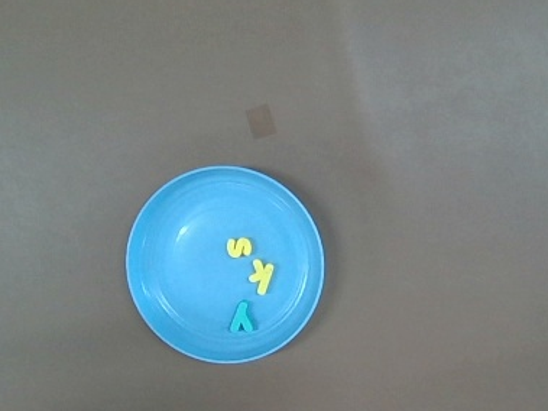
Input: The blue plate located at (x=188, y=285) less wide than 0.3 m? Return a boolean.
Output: true
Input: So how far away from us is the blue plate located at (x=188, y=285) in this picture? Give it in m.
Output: 0.579
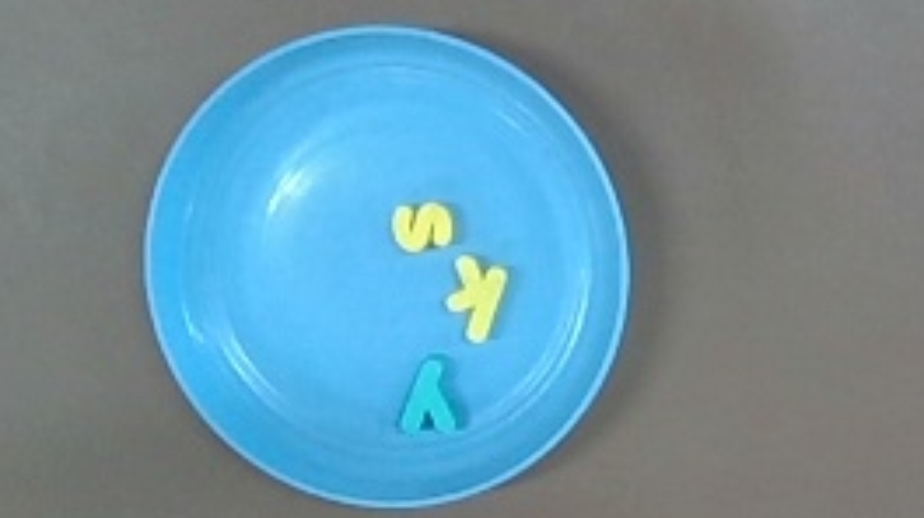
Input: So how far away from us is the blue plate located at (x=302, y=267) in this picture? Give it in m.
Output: 0.572
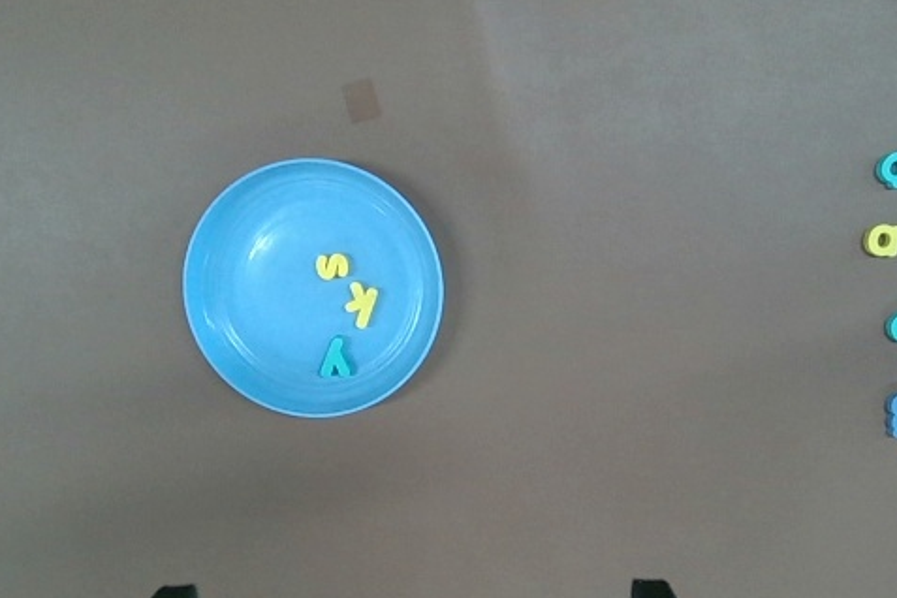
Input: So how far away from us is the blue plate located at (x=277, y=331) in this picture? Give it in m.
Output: 0.577
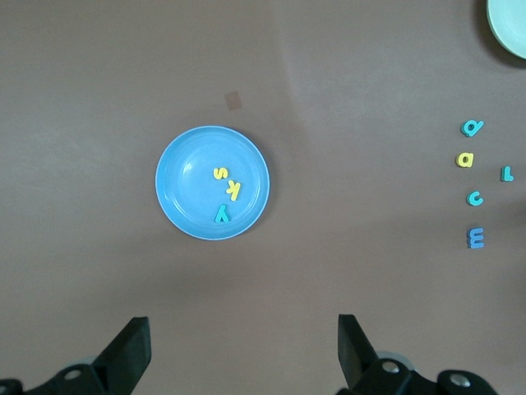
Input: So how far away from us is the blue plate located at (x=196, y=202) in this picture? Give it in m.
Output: 0.574
